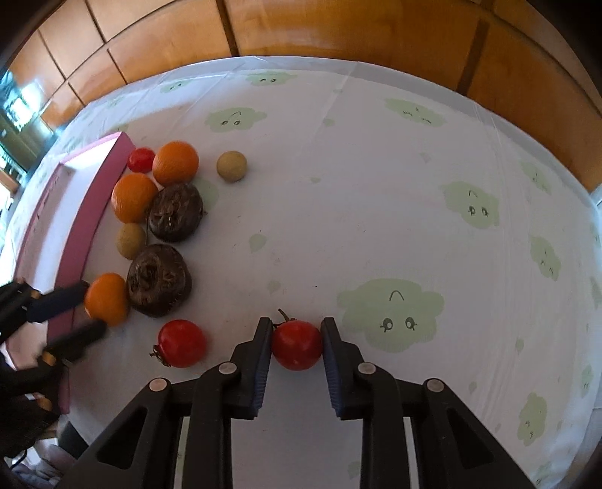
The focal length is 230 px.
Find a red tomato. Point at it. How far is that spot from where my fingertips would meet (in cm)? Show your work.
Where the fingertips would meet: at (298, 326), depth ≈ 12.9 cm
Red tomato: at (297, 344), depth ≈ 10.1 cm
Ahead = object depth - fingertip depth = 10.1 - 12.9 = -2.8 cm
Right of the fingertips ≈ -0.1 cm
Down from the fingertips ≈ 0.1 cm
Total distance = sqrt(ahead^2 + right^2 + down^2) = sqrt((-2.8)^2 + (-0.1)^2 + 0.1^2) = 2.8 cm
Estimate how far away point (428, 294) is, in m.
0.126
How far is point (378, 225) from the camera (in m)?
0.143
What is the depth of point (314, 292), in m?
0.132
